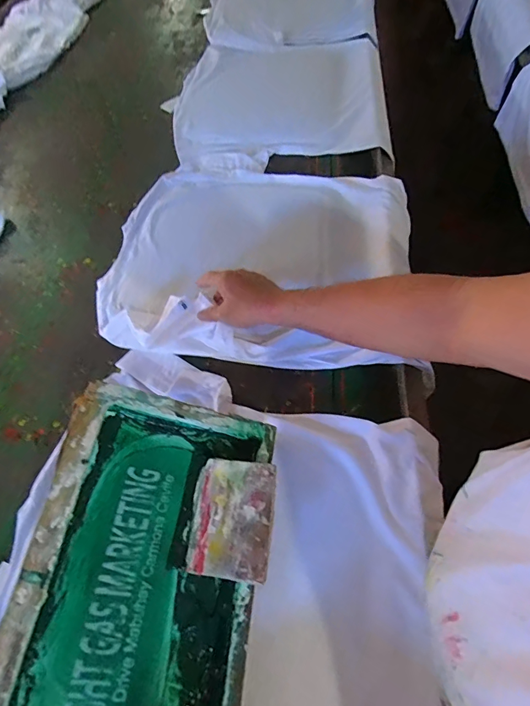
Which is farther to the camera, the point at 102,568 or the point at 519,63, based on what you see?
the point at 519,63

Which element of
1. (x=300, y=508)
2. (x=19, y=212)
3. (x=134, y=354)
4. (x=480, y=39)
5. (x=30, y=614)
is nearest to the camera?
(x=30, y=614)

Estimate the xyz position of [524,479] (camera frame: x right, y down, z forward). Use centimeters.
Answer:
(18.9, 9.2, 29.6)

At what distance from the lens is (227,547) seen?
449mm

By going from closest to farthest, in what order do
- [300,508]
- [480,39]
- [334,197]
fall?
[300,508] → [334,197] → [480,39]

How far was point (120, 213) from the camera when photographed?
86.2 centimetres

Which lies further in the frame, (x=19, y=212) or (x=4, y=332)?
(x=19, y=212)

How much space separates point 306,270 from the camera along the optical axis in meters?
0.710

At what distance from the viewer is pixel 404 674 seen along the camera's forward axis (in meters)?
0.426

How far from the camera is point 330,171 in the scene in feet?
2.989

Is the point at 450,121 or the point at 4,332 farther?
the point at 450,121

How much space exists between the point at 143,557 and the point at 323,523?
0.729 feet

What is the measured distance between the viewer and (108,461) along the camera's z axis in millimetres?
478

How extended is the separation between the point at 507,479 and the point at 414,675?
0.261 metres

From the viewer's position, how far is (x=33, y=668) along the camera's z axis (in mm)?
381

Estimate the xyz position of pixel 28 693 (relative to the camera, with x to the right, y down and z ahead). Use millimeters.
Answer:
(-217, 313, 373)

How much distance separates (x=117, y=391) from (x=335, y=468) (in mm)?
298

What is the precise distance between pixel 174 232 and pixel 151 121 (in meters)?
0.415

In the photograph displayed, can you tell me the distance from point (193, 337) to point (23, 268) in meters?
0.409

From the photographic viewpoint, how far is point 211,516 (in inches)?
18.55

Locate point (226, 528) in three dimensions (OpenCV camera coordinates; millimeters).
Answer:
(-43, 200, 460)

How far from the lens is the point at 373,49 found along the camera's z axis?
3.686 feet

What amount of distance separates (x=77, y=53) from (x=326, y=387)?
1279mm
